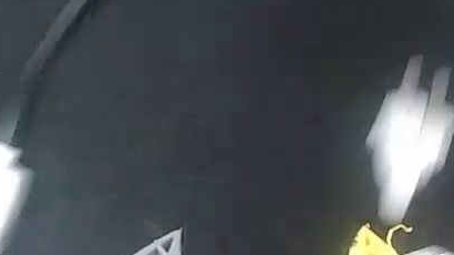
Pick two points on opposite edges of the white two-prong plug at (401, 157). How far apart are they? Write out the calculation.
Physical span: about 8.4 cm
Opposite edges: (377, 213), (442, 68)
Apparent span = sqrt((442 - 377)^2 + (213 - 68)^2) = 159 px
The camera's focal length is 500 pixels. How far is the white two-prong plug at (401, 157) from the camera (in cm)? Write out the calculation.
Depth = focal length * physical span / apparent span = 500 * 8.4 / 159 = 26.4 cm
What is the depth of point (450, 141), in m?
0.27
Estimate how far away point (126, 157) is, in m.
0.26
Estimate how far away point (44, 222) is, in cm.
25.5
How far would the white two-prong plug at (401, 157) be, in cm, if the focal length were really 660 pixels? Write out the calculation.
Depth = focal length * physical span / apparent span = 660 * 8.4 / 159 = 34.9 cm
